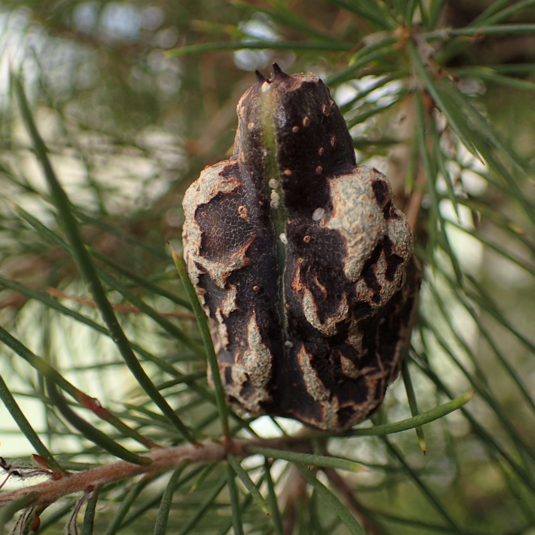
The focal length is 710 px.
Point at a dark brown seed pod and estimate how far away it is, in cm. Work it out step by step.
Position in the image: (301, 259)
Endpoints: (273, 67), (325, 426)
Size in pixels = √((325 - 273)² + (426 - 67)²) = 363 px
True size ≈ 2.9 cm
Distance from the camera = focal length × true size / size in pixels = 710 × 2.9 / 363 = 5.7 cm
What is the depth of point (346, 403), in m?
0.062
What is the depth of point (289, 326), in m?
0.059
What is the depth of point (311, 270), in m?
0.056
